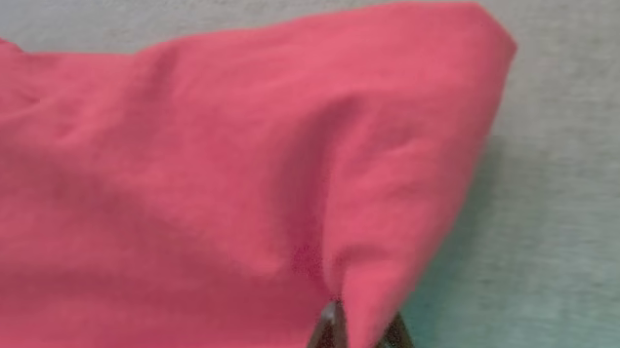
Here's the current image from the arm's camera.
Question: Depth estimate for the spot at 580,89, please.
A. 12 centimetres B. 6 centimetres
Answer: A.

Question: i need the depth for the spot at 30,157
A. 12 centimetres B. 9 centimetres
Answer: A.

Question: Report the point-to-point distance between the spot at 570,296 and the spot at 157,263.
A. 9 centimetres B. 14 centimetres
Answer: A.

